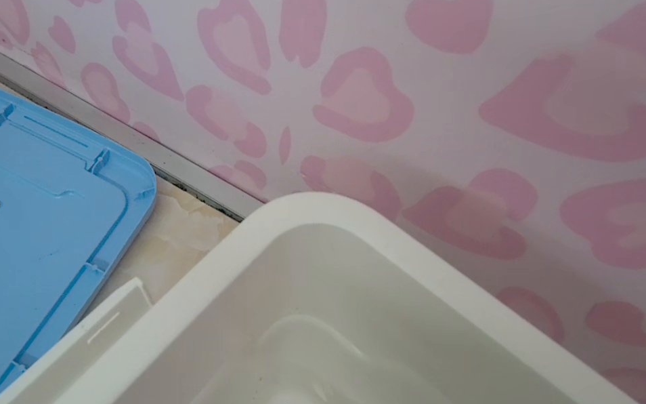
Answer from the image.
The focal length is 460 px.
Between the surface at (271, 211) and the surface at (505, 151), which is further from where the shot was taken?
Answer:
surface at (505, 151)
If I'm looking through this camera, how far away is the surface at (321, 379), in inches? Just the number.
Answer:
9.4
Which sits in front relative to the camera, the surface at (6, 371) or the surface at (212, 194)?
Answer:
surface at (6, 371)
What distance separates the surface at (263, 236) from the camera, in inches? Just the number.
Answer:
6.2
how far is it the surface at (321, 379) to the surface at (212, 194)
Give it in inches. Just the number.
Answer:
7.5
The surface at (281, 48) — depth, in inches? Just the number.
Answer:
10.8
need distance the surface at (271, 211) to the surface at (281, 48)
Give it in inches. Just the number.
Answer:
5.6
